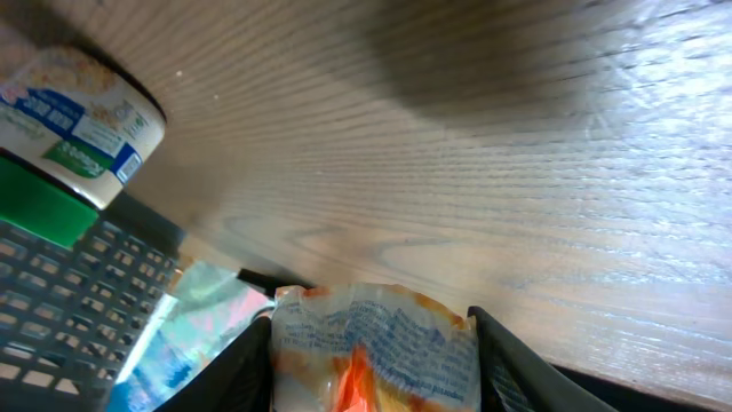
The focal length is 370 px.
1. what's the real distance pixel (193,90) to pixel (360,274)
20.6 cm
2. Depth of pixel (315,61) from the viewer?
11.6 cm
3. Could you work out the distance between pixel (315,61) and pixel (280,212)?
16.7 cm
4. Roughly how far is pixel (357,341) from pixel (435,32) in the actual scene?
7.4 cm
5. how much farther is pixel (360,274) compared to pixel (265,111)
16.8 cm
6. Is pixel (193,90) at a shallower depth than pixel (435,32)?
no
